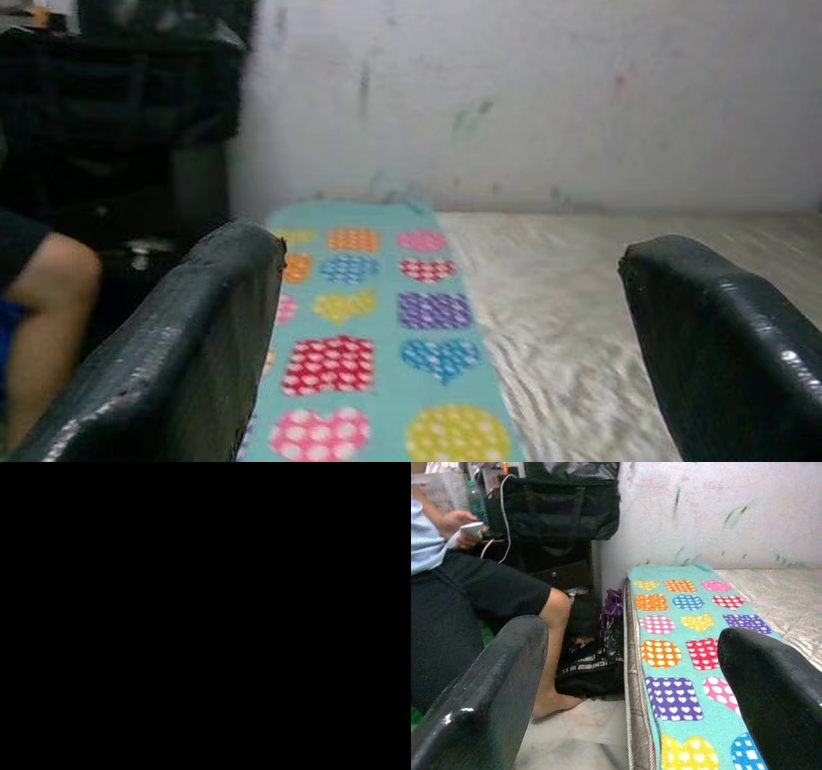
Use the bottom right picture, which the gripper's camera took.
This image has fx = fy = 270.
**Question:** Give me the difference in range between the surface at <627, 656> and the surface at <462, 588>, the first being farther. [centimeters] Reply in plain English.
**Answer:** The difference in camera distance, the surface at <627, 656> minus the surface at <462, 588>, is 14.9 centimetres.

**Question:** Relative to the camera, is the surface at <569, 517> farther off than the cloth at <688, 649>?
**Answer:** yes

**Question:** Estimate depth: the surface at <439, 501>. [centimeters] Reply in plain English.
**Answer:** The surface at <439, 501> has a depth from the camera of 110.0 centimetres.

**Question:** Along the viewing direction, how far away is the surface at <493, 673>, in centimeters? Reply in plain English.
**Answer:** From the lens, the surface at <493, 673> is about 6.3 centimetres away.

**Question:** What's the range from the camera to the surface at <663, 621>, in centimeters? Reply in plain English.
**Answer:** The surface at <663, 621> sits 93.5 centimetres from the camera.

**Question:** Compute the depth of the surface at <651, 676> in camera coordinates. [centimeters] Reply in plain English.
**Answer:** The distance between the lens and the surface at <651, 676> is 68.4 centimetres.

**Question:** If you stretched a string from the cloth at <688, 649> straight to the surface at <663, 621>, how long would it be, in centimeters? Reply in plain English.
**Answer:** The vector from the cloth at <688, 649> to the surface at <663, 621> has a length of 17.2 centimetres.

